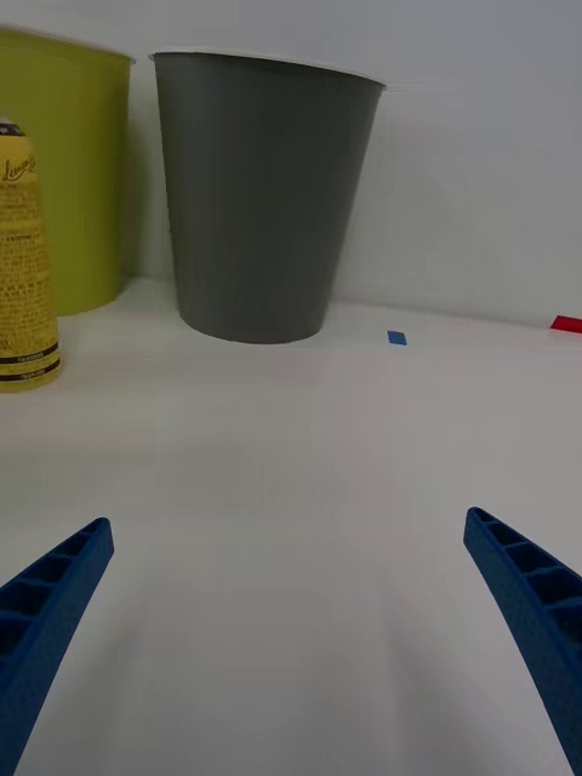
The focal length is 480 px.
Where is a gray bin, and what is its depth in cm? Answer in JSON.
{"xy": [260, 200], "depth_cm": 38.9}
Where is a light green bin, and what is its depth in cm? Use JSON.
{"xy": [67, 171], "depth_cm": 40.7}
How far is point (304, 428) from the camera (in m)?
0.338
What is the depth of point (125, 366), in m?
0.389
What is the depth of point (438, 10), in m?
0.465
